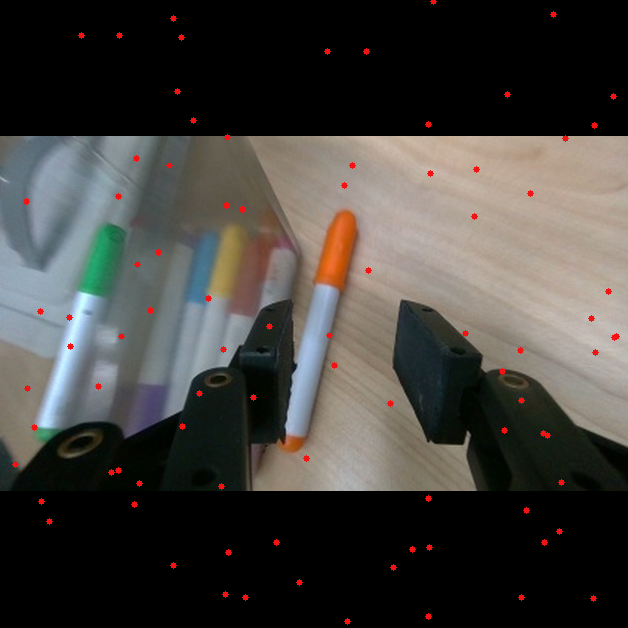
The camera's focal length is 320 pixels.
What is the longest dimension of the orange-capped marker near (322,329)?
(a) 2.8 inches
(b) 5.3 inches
(b) 5.3 inches
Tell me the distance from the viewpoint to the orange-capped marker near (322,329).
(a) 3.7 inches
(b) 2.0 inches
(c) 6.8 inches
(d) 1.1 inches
(c) 6.8 inches
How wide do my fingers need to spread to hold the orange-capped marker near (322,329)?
0.6 inches
